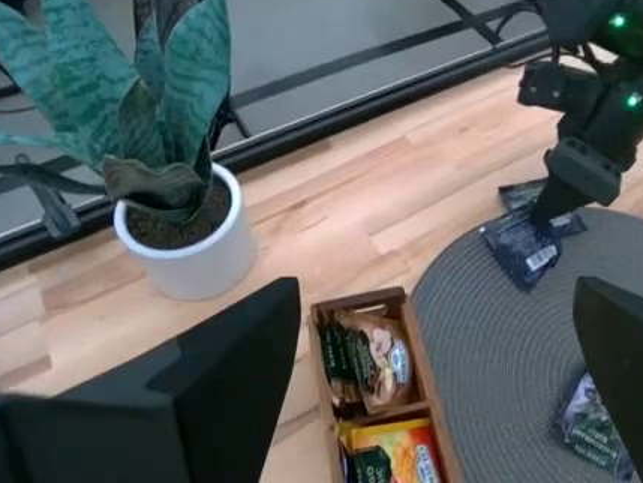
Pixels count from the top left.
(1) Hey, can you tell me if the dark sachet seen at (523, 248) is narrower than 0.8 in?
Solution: no
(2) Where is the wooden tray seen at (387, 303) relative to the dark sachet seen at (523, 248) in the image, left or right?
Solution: left
